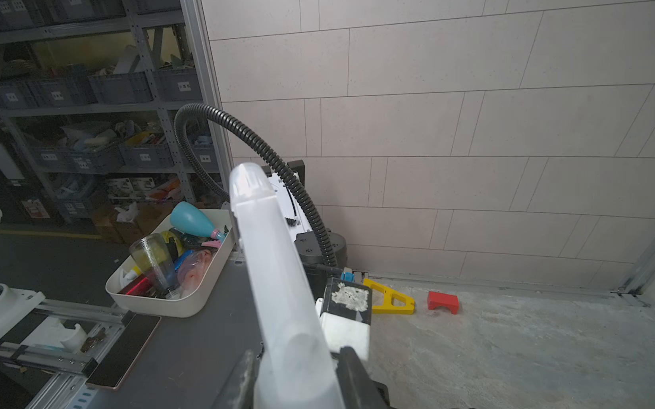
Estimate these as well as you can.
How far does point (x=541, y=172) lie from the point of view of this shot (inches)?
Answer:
25.4 inches
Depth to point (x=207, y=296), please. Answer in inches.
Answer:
25.9 inches
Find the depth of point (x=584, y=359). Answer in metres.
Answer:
0.586 metres
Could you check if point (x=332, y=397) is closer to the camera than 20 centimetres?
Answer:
Yes
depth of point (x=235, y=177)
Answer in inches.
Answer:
5.3 inches
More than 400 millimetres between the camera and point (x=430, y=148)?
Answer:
Yes
